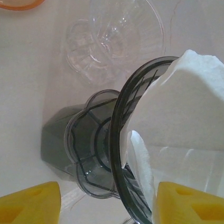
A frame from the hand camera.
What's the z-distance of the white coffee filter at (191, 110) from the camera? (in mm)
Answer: 148
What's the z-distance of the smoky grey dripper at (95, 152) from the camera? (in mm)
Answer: 169
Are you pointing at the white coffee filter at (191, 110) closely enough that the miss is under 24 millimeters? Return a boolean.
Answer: false
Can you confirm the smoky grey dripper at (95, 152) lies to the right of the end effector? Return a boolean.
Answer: false
